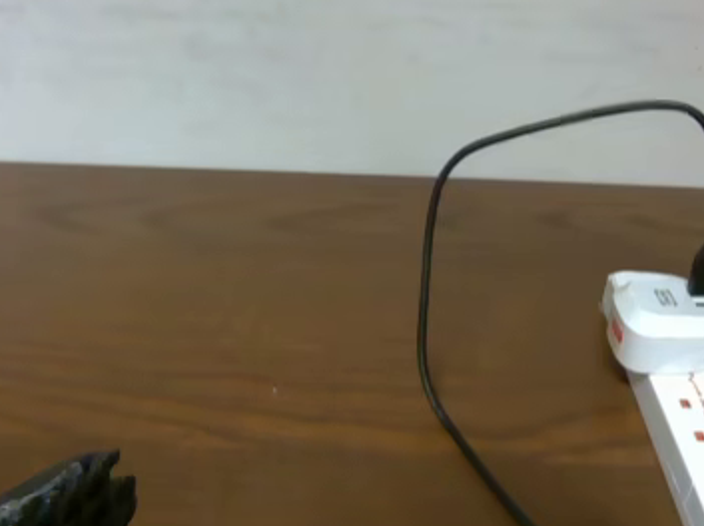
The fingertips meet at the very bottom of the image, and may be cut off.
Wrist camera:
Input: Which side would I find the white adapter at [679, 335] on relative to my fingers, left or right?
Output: Right
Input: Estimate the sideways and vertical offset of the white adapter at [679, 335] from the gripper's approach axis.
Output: 5.0 inches to the right, 3.7 inches down
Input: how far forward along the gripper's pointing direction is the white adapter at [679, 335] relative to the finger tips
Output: Approximately 8.4 inches
